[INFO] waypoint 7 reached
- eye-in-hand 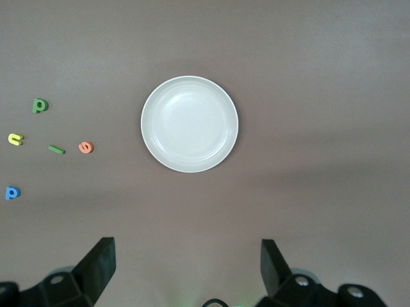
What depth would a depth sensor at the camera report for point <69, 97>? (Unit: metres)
0.516 meters
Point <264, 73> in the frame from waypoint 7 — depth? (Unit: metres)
0.494 meters
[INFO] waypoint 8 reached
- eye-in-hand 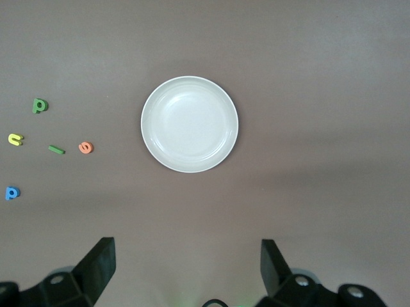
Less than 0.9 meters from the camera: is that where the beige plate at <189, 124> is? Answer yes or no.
Yes
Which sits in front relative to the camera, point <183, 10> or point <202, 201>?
Point <183, 10>
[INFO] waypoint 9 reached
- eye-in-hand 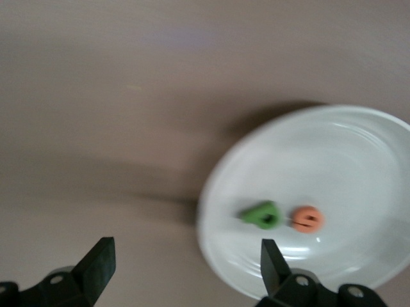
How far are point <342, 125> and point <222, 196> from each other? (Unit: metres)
0.108 meters
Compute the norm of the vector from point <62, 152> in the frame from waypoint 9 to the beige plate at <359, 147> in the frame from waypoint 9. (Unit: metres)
0.240 meters
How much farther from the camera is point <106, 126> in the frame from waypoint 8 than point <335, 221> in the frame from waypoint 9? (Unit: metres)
0.305 meters
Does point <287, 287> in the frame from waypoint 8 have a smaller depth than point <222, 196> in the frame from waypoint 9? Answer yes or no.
Yes
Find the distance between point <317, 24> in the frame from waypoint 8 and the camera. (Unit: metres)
0.470 meters
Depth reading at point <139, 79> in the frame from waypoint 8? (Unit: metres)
0.504 meters
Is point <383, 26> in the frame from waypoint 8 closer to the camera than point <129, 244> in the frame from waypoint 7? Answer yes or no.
Yes
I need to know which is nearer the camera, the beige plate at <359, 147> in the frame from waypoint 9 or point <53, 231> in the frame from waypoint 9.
The beige plate at <359, 147> in the frame from waypoint 9
